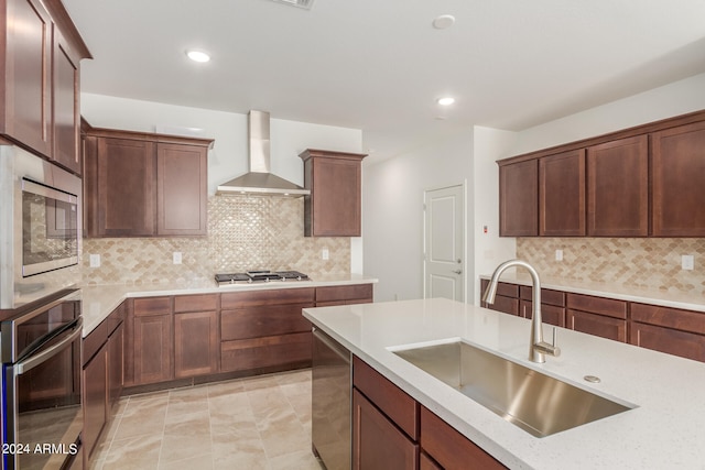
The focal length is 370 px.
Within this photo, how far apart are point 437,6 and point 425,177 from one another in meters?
3.36

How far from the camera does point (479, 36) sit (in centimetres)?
247

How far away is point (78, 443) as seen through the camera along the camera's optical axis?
1736 mm

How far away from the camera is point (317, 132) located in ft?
14.5

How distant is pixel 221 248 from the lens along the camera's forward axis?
3920mm

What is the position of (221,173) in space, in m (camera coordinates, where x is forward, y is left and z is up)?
(3.95, 1.40, 0.66)

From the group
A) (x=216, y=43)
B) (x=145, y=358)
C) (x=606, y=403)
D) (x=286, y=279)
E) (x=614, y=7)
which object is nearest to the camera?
(x=606, y=403)

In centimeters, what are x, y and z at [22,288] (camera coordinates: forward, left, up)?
(119, 107, -17)

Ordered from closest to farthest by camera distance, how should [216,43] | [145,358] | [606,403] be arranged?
1. [606,403]
2. [216,43]
3. [145,358]

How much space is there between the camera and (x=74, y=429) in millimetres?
1625

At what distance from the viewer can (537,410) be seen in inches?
52.7

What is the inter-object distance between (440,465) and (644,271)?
11.3 feet

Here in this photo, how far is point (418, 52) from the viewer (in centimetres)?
268

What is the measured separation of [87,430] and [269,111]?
3.14m

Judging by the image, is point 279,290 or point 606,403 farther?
point 279,290

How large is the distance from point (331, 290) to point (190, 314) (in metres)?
1.32

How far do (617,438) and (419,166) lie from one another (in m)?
4.95

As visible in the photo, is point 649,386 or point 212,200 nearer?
point 649,386

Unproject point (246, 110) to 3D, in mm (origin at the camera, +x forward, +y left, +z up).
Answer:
(3918, 1133, 1326)

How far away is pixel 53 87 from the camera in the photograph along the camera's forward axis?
1680 mm

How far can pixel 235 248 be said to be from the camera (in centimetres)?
398

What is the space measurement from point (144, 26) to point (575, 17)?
2.70 m

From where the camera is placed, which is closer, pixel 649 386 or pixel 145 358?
pixel 649 386
